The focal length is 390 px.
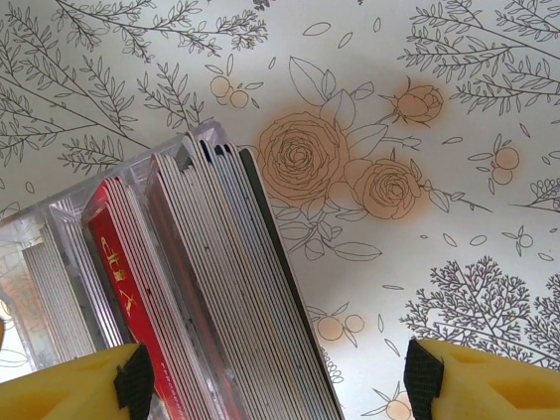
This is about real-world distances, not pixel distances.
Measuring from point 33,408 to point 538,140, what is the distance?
0.647ft

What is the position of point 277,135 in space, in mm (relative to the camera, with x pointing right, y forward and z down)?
(-1, 174, -33)

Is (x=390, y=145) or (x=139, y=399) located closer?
(x=139, y=399)

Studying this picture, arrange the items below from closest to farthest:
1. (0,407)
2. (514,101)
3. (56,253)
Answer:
(0,407) < (56,253) < (514,101)

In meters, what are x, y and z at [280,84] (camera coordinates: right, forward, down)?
(0.000, 0.174, -0.056)

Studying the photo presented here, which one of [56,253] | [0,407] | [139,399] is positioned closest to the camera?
[0,407]

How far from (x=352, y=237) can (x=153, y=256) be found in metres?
0.091

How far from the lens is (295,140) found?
0.174m

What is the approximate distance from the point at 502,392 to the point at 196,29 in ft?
0.575

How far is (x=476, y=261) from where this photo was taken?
17.0 cm

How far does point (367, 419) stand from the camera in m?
0.173

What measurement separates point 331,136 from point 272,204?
4.0 centimetres

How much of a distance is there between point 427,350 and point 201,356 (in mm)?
65

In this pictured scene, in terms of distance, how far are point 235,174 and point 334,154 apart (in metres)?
0.082

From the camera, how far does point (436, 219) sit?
0.171 m

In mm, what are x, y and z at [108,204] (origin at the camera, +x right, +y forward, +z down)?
(-52, 116, -2)

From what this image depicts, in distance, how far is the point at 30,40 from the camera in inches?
7.08

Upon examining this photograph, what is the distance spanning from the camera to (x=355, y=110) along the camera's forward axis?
17.2 centimetres

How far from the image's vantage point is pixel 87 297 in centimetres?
13.1

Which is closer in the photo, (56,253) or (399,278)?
(56,253)

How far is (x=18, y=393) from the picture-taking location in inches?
2.67

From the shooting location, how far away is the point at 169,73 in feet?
0.579
